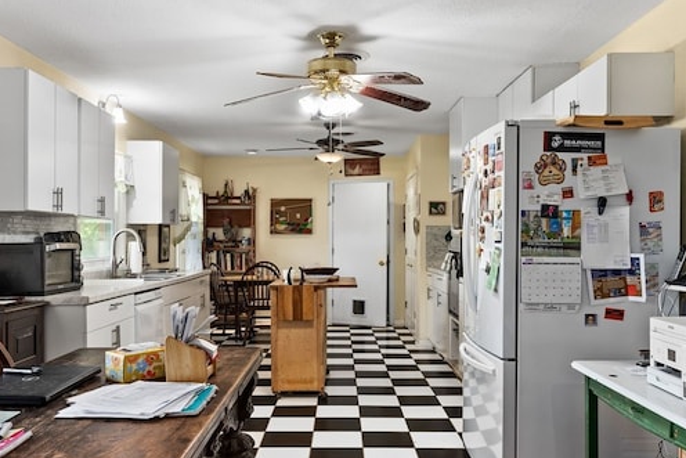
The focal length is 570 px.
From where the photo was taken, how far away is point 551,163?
106 inches

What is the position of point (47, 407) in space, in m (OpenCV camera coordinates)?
(-0.73, 0.44, 1.43)

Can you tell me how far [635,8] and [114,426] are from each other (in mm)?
3148

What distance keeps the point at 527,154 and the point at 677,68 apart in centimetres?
94

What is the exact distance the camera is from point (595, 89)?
3.15 metres

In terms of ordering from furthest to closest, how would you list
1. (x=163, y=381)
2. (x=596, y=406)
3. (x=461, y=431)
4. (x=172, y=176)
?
(x=172, y=176) → (x=461, y=431) → (x=596, y=406) → (x=163, y=381)

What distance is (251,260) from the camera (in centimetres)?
850

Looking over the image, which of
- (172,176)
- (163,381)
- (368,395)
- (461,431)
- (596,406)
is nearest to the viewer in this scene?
(163,381)

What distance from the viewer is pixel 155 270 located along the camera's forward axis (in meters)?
6.04

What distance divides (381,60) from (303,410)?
255 cm

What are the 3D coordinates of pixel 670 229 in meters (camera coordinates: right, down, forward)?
(1.55, 0.00, 2.72)

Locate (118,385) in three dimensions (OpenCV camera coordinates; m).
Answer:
(-0.63, 0.44, 1.61)

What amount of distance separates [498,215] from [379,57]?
1.62 metres

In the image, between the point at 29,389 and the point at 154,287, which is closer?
the point at 29,389

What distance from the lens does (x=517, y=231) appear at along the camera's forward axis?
2.71 m

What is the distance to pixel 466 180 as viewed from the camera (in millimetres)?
3378

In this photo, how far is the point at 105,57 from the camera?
3.87m

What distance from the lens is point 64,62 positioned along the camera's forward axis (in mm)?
4014

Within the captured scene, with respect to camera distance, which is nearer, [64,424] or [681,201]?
[64,424]

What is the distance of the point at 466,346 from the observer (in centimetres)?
327

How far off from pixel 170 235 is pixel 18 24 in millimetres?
3731

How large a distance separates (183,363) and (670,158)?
2.40 metres

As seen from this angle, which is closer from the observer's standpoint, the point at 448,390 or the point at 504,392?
the point at 504,392
